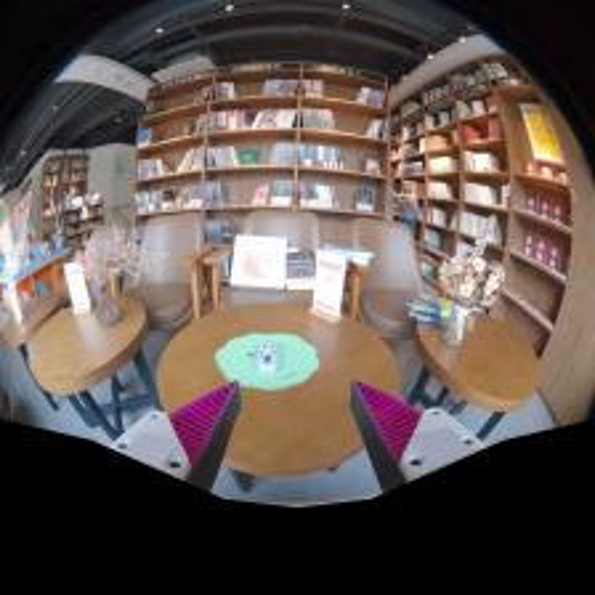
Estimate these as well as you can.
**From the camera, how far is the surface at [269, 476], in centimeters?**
Measured from the camera, the surface at [269, 476] is 30.1 centimeters away.

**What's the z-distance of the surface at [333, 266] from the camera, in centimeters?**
Along the camera's viewing axis, the surface at [333, 266] is 70.1 centimeters out.

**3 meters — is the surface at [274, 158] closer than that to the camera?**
Yes.

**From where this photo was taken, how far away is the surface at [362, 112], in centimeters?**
Seen from the camera, the surface at [362, 112] lies at a depth of 173.0 centimeters.

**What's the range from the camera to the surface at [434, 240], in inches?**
Along the camera's viewing axis, the surface at [434, 240] is 111.2 inches out.

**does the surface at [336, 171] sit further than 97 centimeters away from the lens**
Yes.

